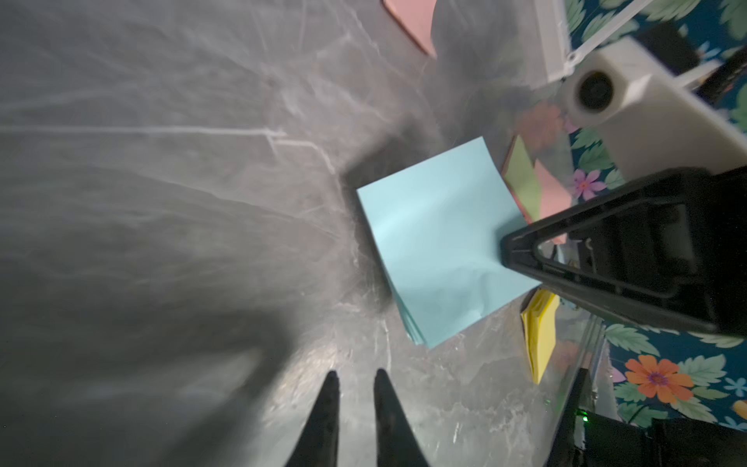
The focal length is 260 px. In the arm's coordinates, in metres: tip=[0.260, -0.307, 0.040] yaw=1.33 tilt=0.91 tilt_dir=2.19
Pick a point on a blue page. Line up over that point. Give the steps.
Blue page: pixel (442, 209)
Where the gripper would land: (361, 382)
Error right in the image ≈ 0.058 m
Error up in the image ≈ 0.071 m
Image right, in the arm's axes = (cos(yaw), sin(yaw)) = (cos(1.33), sin(1.33)) = (0.238, 0.971)
Image up, in the arm's axes = (-sin(yaw), cos(yaw)) = (-0.971, 0.238)
Move = error right × image right + error up × image up = 0.058 × (0.238, 0.971) + 0.071 × (-0.971, 0.238) = (-0.055, 0.073) m
Target = tip + move = (0.260, -0.307) + (-0.055, 0.073) = (0.205, -0.234) m
Length of the move = √((-0.055)² + 0.073²) = 0.091 m
Lined up to begin with (within 0.02 m)? 0.091 ≥ 0.02, so no
